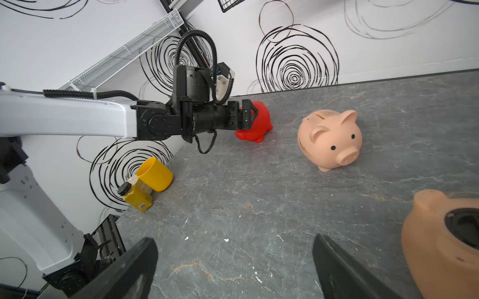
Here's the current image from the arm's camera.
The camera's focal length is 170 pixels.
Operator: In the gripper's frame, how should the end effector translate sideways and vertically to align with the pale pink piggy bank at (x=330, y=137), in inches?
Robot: The alignment correction needed for the pale pink piggy bank at (x=330, y=137) in the gripper frame is 6.3 inches to the right and 1.0 inches down.
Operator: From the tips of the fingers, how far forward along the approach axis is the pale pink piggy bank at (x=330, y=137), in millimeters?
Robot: The pale pink piggy bank at (x=330, y=137) is 207 millimeters ahead.
